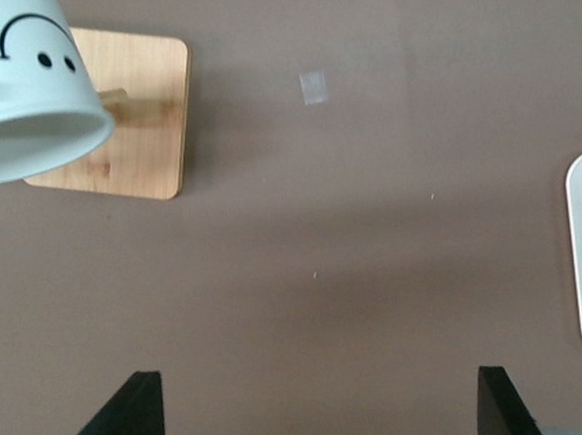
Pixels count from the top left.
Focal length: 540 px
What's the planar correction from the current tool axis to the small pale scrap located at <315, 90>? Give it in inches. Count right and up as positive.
(-1.3, 4.7)
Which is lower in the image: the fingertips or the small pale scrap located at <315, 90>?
the fingertips
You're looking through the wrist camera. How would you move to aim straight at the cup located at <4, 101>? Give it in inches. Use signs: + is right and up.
(-6.6, 3.6)
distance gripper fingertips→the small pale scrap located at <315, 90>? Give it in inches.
15.6
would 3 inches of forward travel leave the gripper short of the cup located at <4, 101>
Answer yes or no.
yes
